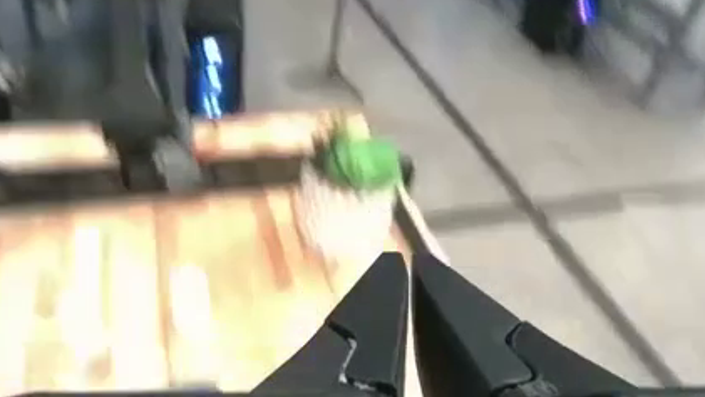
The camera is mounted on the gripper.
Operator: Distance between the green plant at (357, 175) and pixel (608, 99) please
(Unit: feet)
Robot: 10.2
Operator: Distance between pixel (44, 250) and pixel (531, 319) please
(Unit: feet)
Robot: 5.3
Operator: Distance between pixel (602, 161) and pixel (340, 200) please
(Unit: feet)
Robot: 8.0
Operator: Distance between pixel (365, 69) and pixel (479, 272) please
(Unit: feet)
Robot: 5.1
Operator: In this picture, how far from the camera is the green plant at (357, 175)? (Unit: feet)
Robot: 2.3
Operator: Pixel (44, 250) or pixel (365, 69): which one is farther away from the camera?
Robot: pixel (365, 69)
